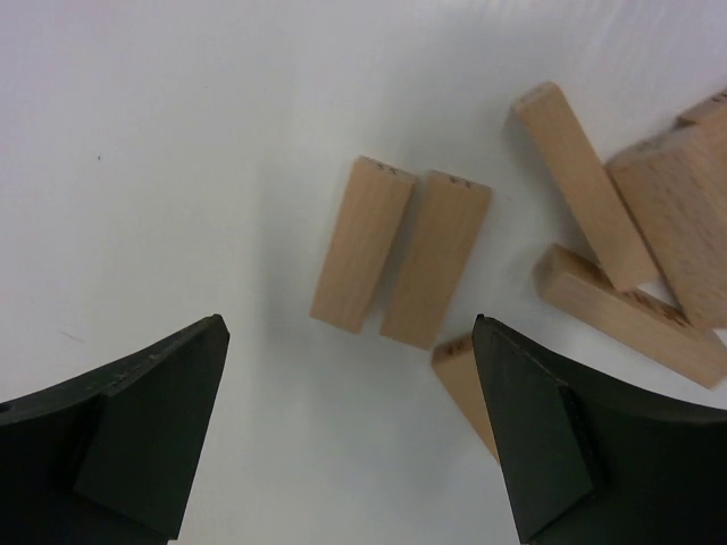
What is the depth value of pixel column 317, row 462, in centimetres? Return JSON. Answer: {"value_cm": 27.1}
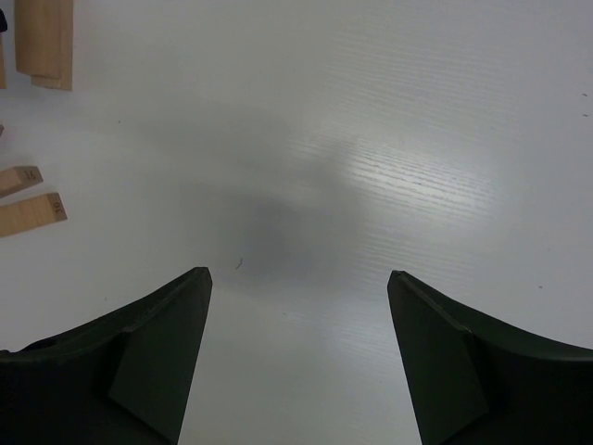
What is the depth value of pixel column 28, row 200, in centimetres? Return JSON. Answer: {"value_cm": 30.4}
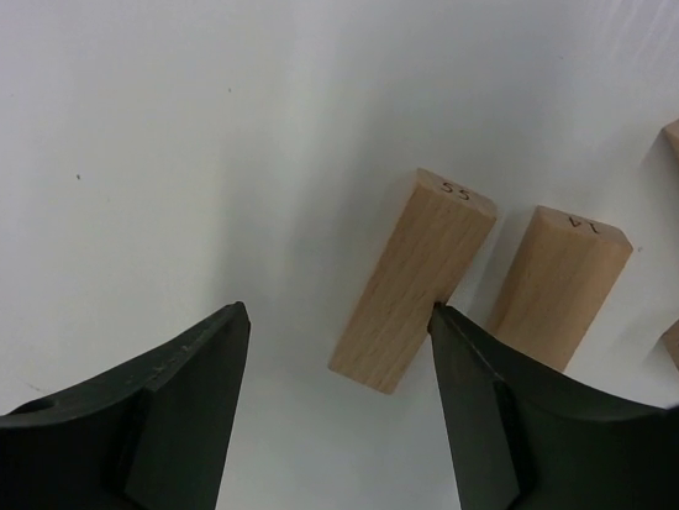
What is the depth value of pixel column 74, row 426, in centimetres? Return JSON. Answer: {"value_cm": 6.2}
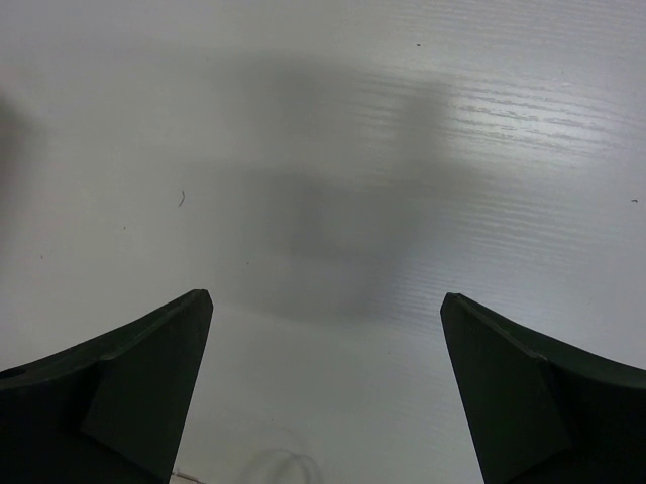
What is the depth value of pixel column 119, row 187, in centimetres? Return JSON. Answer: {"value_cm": 25.5}
